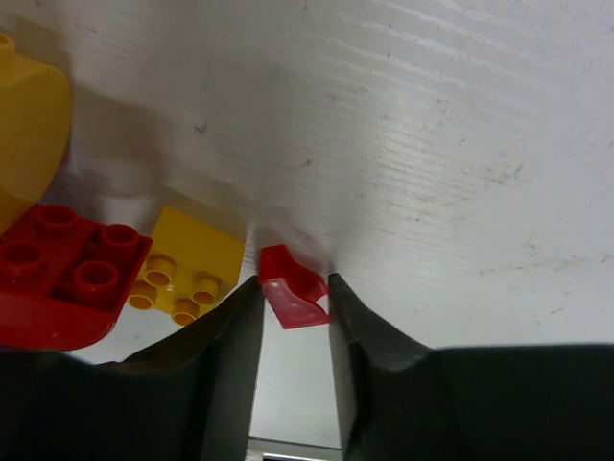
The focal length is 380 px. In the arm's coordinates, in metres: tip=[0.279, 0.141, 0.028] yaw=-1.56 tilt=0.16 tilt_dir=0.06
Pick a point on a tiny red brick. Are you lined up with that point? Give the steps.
Tiny red brick: at (293, 286)
Spot straight below the gripper: (295, 282)
Offset right in the image ≈ 0.000 m
Offset up in the image ≈ 0.008 m
Image right, in the arm's axes = (cos(yaw), sin(yaw)) = (cos(-1.56), sin(-1.56)) = (0.011, -1.000)
Image up, in the arm's axes = (-sin(yaw), cos(yaw)) = (1.000, 0.011)
Move = offset right * image right + offset up * image up = 0.000 * (0.011, -1.000) + 0.008 * (1.000, 0.011) = (0.008, 0.000) m
Goal = tip + move = (0.279, 0.141) + (0.008, 0.000) = (0.287, 0.141) m
Distance to move = sqrt(0.008^2 + 0.000^2) = 0.008 m
Lined up (within 0.02 m)? 0.008 < 0.02, so yes
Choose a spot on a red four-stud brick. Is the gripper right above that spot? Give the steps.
Red four-stud brick: at (62, 279)
Spot straight below the gripper: (295, 282)
Offset right in the image ≈ -0.054 m
Offset up in the image ≈ 0.045 m
Image right, in the arm's axes = (cos(yaw), sin(yaw)) = (cos(-1.56), sin(-1.56)) = (0.011, -1.000)
Image up, in the arm's axes = (-sin(yaw), cos(yaw)) = (1.000, 0.011)
Move = offset right * image right + offset up * image up = -0.054 * (0.011, -1.000) + 0.045 * (1.000, 0.011) = (0.044, 0.054) m
Goal = tip + move = (0.279, 0.141) + (0.044, 0.054) = (0.323, 0.195) m
Distance to move = sqrt(0.044^2 + 0.054^2) = 0.070 m
Lined up (within 0.02 m)? 0.070 >= 0.02, so no
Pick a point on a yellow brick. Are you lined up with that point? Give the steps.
Yellow brick: at (189, 264)
Spot straight below the gripper: (295, 282)
Offset right in the image ≈ -0.032 m
Offset up in the image ≈ 0.027 m
Image right, in the arm's axes = (cos(yaw), sin(yaw)) = (cos(-1.56), sin(-1.56)) = (0.011, -1.000)
Image up, in the arm's axes = (-sin(yaw), cos(yaw)) = (1.000, 0.011)
Move = offset right * image right + offset up * image up = -0.032 * (0.011, -1.000) + 0.027 * (1.000, 0.011) = (0.027, 0.032) m
Goal = tip + move = (0.279, 0.141) + (0.027, 0.032) = (0.306, 0.173) m
Distance to move = sqrt(0.027^2 + 0.032^2) = 0.042 m
Lined up (within 0.02 m)? 0.042 >= 0.02, so no
